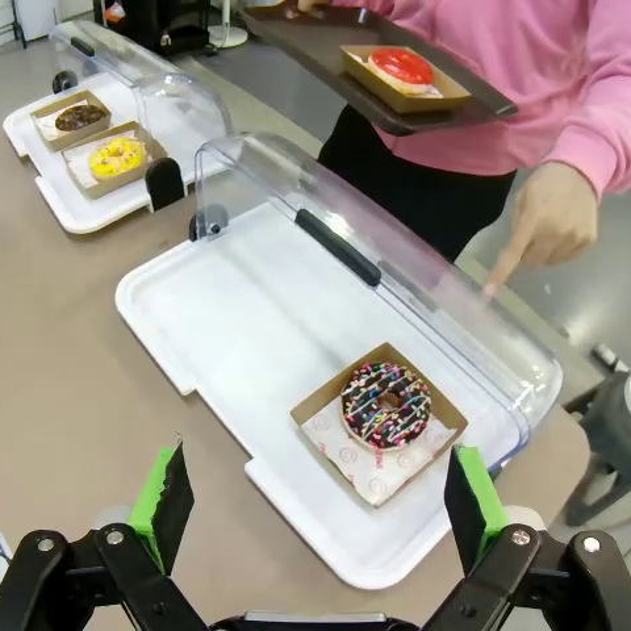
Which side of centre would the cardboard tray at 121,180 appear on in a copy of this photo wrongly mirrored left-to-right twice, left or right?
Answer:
Left.
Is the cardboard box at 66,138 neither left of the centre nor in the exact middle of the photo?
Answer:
No.
